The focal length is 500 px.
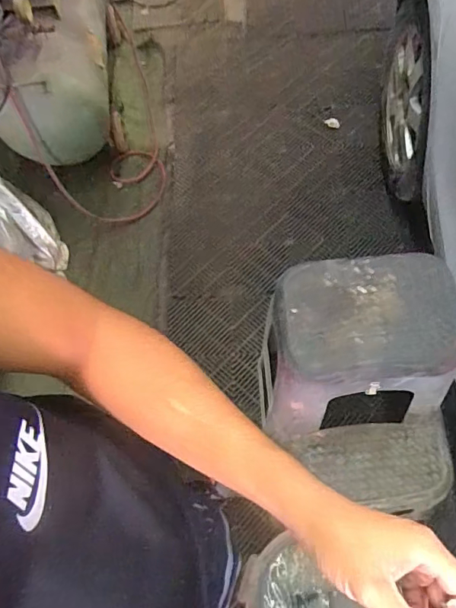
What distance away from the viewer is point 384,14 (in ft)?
6.961

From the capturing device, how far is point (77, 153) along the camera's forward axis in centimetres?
162.0

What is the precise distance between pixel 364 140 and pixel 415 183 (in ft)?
1.256

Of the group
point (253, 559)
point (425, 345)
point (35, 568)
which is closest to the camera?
point (35, 568)

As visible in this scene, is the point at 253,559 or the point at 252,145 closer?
the point at 253,559

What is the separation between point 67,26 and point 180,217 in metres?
0.619

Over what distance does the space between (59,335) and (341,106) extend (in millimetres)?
1832

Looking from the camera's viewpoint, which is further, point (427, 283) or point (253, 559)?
point (253, 559)

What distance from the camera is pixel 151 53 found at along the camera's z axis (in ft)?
6.904

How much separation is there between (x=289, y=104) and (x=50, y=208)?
3.190ft

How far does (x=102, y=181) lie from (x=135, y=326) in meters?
1.514

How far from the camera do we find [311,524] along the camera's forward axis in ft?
1.131

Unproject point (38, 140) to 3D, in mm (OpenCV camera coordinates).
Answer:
(-540, -465, 1537)

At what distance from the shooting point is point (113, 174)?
71.60 inches

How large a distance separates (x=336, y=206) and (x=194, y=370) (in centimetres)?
144.7

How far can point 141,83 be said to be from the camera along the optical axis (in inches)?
76.65

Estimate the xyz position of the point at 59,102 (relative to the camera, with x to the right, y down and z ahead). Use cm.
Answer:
(-46.2, -55.8, 149.2)

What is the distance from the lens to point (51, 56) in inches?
55.52

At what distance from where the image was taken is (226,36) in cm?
207.3

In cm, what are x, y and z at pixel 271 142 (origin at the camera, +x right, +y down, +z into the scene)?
(17.5, -59.5, 190.9)

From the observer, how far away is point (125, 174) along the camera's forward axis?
1.818 m

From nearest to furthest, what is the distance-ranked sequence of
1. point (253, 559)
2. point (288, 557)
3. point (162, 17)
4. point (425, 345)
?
point (425, 345)
point (253, 559)
point (288, 557)
point (162, 17)

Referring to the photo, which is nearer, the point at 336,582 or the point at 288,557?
the point at 336,582
